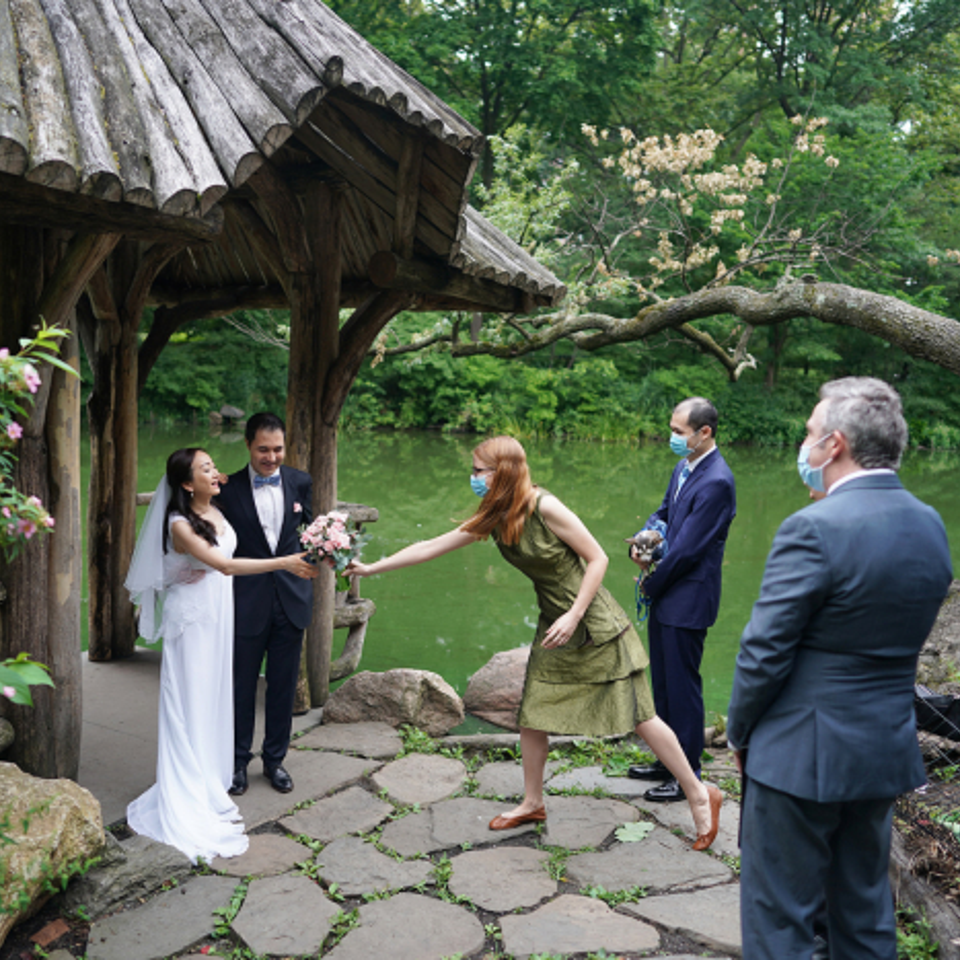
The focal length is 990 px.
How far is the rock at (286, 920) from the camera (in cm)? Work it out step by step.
Endpoints: (236, 915), (338, 914)
Physical size: about 37.1 cm
Apparent size = sqrt((338 - 236)^2 + (915 - 914)^2) = 102 px
Distance from the camera = focal length * physical size / apparent size = 990 * 37.1 / 102 = 360.1 cm
